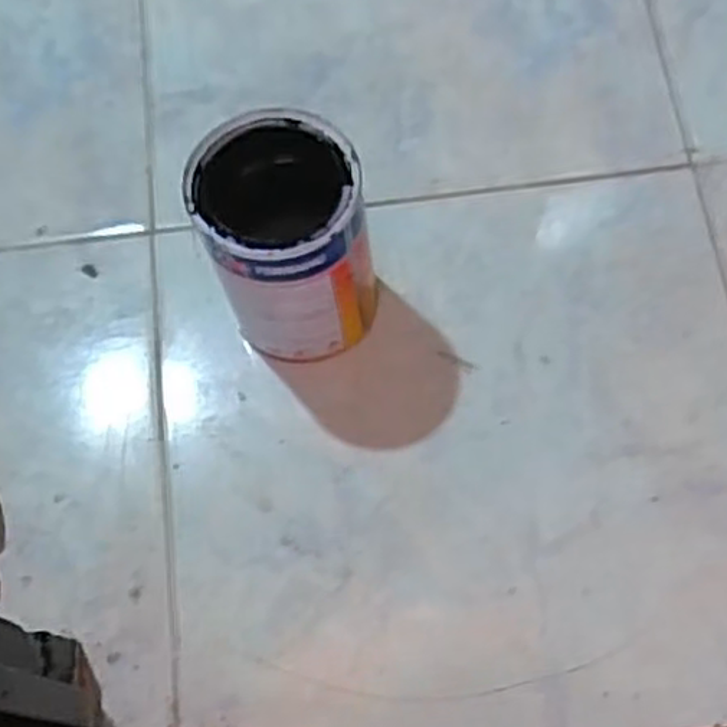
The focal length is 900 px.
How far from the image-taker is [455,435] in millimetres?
591

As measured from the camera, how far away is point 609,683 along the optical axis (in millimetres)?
508

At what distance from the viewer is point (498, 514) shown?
561 mm

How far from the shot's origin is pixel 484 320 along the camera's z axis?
628 mm

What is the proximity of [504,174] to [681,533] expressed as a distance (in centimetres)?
29.8

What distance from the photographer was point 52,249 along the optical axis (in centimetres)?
67.9

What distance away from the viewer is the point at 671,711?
499 mm

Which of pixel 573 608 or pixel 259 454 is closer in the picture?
pixel 573 608

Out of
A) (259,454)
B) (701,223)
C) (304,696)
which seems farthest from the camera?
(701,223)

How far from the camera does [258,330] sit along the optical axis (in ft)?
1.945

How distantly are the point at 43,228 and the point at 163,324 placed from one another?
121 millimetres

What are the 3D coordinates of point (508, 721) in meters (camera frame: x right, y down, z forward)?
(0.086, 0.213, 0.503)

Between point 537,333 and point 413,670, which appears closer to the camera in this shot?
point 413,670

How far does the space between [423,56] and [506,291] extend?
8.54 inches

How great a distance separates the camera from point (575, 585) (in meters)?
0.538

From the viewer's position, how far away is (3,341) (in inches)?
25.51

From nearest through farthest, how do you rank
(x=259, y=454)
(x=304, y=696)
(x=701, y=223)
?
(x=304, y=696) < (x=259, y=454) < (x=701, y=223)

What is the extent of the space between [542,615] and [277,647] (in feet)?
0.538

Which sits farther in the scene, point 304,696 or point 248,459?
point 248,459

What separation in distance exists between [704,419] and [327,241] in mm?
275

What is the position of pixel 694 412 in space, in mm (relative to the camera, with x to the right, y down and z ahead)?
(222, 33, 589)

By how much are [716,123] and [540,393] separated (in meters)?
0.264

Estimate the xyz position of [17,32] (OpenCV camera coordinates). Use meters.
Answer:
(-0.261, -0.245, 0.764)
